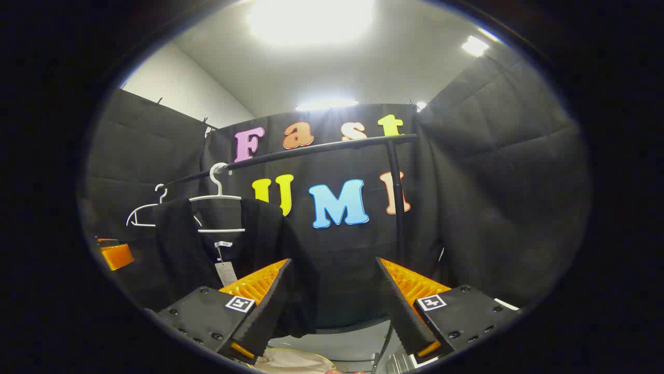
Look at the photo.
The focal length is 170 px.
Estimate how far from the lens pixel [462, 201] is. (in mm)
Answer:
709 millimetres
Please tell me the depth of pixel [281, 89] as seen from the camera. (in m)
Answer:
2.477 metres
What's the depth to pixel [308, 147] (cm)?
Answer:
32.8 centimetres
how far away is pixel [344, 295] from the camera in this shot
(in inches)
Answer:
34.1 inches
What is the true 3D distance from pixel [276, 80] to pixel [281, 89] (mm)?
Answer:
275 millimetres
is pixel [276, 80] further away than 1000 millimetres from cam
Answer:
yes
